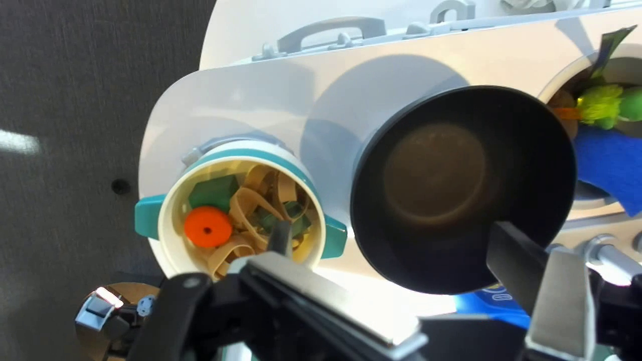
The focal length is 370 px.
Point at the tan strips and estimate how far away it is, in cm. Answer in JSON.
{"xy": [287, 189], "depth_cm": 27.3}
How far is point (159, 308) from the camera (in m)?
0.09
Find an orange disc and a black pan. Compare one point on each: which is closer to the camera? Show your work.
Orange disc: pixel (207, 221), depth ≈ 28.7 cm
Black pan: pixel (464, 187), depth ≈ 33.2 cm
Compare the depths: 28.7 < 33.2
Closer to the camera: orange disc
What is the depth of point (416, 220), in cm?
34.1
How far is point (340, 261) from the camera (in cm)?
39.5
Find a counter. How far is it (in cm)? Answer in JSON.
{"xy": [230, 101], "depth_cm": 31.9}
